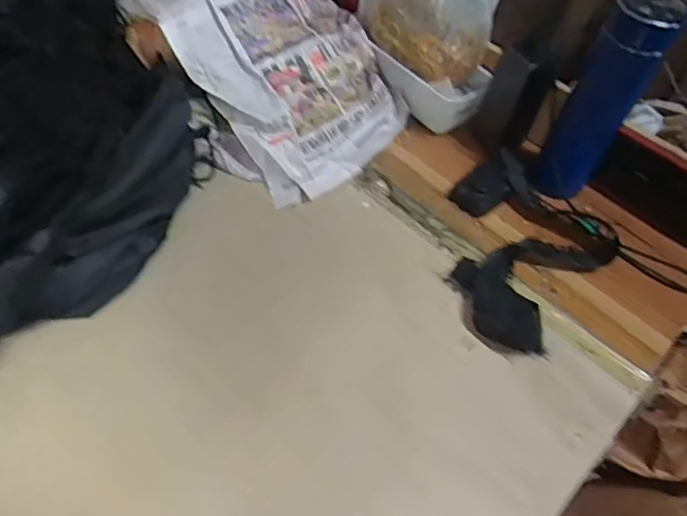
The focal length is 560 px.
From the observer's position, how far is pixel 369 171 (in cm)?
67.4

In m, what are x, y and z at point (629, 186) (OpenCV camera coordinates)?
(0.323, -0.081, 0.644)

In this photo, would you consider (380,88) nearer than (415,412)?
No

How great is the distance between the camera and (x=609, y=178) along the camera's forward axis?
0.65 meters

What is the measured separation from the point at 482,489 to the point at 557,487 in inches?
2.36

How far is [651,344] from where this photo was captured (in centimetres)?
55.7

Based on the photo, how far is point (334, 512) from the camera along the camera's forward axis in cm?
44.6

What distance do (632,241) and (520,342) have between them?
7.61 inches

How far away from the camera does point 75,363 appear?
0.49 m

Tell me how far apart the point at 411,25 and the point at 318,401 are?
0.45 m

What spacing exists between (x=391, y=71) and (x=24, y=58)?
41.3 cm

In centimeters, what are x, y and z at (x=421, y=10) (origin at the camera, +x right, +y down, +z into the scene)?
(9.2, -29.0, 66.2)

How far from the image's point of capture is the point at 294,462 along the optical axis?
464 millimetres

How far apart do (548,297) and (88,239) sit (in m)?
0.45

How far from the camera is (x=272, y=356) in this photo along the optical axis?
0.52m

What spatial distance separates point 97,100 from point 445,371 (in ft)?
1.48

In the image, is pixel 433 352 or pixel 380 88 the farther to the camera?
pixel 380 88

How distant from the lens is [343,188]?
2.150 feet

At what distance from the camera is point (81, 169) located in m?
0.49

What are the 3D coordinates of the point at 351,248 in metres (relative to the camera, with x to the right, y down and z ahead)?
(0.008, -0.010, 0.599)

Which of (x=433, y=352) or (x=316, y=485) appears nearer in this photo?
(x=316, y=485)

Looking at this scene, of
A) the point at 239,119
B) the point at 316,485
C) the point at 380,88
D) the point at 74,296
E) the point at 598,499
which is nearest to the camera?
the point at 316,485

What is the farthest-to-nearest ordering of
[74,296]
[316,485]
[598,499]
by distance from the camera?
[598,499], [74,296], [316,485]
